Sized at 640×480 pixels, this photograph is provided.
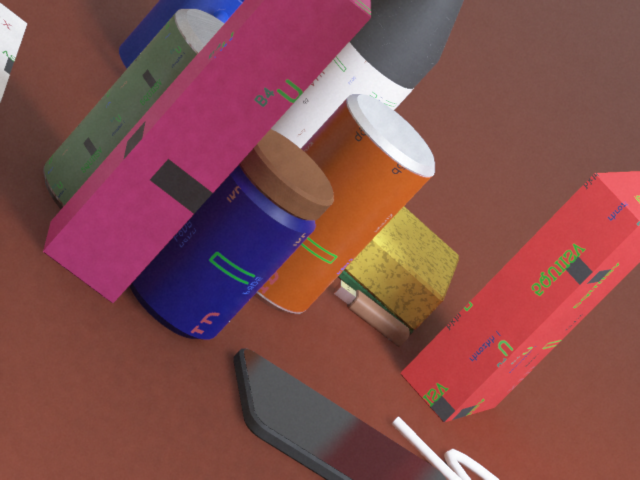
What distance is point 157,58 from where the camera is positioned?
127.4cm

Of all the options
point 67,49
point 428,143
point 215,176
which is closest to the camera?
point 215,176

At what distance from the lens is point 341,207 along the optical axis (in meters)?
1.373

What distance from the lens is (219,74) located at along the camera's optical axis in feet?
3.954

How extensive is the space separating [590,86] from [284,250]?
1.202 meters

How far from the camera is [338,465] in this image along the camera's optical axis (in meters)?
1.283

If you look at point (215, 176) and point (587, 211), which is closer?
point (215, 176)

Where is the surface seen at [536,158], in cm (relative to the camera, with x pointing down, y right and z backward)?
(-6.9, 18.4, -207.0)

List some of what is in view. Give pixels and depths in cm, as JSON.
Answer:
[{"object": "sponge", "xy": [404, 270], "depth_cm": 151.0}, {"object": "can", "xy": [364, 192], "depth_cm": 136.9}]

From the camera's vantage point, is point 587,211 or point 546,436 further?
point 546,436

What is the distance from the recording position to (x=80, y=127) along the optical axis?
1.304 m

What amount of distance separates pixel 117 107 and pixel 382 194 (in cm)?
17.3

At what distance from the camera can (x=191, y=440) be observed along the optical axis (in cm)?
120.4

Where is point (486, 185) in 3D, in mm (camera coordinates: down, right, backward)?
(-43, 130, -1903)

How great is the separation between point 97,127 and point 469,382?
0.980ft

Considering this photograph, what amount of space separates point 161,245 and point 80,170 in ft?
0.254

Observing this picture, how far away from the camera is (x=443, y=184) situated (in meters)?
1.825

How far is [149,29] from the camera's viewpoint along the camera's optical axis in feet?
5.022
